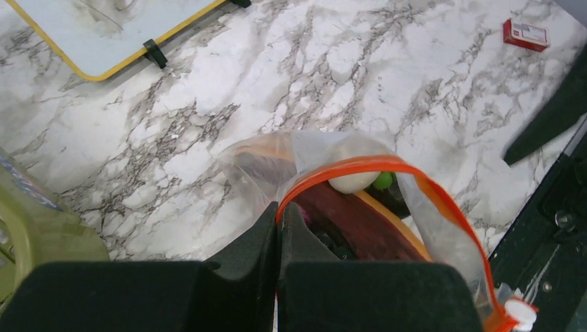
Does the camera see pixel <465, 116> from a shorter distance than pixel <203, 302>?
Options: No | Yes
No

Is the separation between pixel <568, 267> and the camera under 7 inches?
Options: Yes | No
No

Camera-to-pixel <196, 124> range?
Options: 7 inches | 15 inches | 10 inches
15 inches

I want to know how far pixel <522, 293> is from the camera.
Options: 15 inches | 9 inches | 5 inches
15 inches

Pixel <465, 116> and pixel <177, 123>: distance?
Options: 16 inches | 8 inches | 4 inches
16 inches

